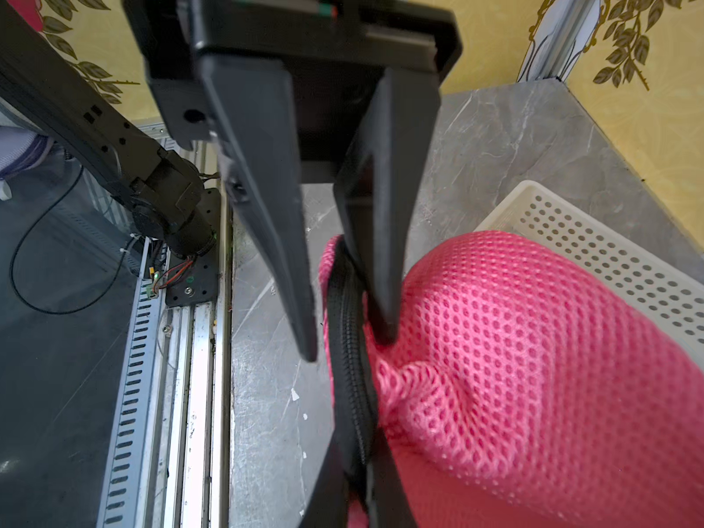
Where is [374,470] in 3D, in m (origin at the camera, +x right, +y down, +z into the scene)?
(0.005, 0.044, 0.067)

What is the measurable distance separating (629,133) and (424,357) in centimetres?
70.5

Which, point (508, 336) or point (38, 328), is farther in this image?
point (38, 328)

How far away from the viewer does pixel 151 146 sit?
347mm

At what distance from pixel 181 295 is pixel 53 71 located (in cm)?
25.6

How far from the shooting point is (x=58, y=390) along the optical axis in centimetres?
38.1

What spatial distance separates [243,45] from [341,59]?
2.9 centimetres

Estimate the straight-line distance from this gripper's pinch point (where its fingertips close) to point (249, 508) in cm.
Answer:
32.1

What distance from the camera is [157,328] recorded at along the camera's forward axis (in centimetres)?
40.8

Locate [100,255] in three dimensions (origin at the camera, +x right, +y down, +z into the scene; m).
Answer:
(-0.396, -0.012, 0.468)

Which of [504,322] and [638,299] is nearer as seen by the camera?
[504,322]

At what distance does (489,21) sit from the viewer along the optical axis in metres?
0.601

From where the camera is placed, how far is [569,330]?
0.313ft

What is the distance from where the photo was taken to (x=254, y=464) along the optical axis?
34.0cm

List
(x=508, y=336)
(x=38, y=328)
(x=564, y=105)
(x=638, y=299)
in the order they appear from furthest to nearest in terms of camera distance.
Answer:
(x=564, y=105) > (x=38, y=328) > (x=638, y=299) > (x=508, y=336)

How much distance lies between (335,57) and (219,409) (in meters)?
0.387

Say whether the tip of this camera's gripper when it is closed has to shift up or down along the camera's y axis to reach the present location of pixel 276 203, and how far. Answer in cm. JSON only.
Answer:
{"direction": "up", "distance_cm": 6.8}

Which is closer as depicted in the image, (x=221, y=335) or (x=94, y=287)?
(x=221, y=335)

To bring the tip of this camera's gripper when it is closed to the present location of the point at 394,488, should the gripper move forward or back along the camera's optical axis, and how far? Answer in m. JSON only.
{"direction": "back", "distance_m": 0.031}

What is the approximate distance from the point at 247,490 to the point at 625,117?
821mm

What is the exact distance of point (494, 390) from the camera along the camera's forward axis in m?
0.093

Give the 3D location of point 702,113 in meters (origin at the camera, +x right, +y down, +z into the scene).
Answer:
(0.525, -0.211, 0.442)

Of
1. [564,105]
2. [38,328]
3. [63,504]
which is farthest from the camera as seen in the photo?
[564,105]

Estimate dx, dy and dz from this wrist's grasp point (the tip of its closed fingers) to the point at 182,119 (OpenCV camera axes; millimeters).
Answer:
(-67, -104, 22)

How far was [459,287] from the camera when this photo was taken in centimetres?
10.9

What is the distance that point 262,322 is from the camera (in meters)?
0.421

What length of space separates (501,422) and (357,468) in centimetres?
4.8
